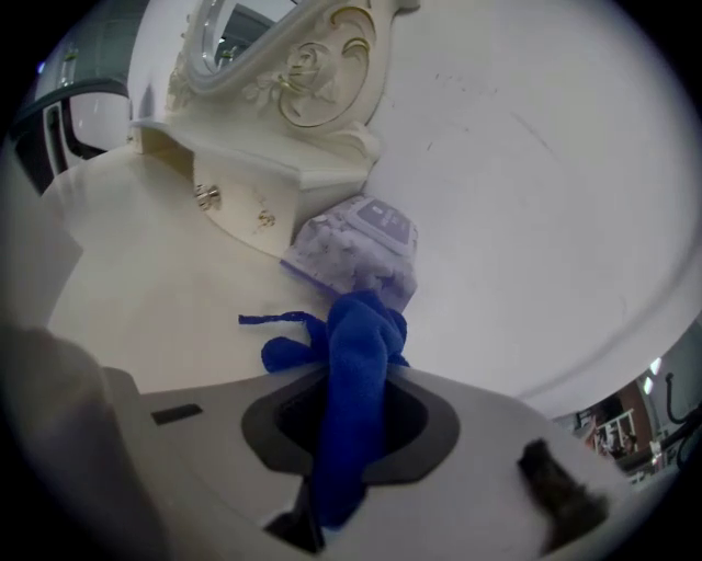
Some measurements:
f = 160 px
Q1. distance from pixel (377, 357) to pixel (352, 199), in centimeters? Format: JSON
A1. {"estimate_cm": 14.8}

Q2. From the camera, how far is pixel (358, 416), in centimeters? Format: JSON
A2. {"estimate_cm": 7.0}

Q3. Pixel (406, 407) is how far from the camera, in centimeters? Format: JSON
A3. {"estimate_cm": 6.7}

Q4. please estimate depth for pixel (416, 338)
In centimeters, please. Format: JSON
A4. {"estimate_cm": 16.8}

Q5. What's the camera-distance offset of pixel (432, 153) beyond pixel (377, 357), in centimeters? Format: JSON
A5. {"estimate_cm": 5.7}

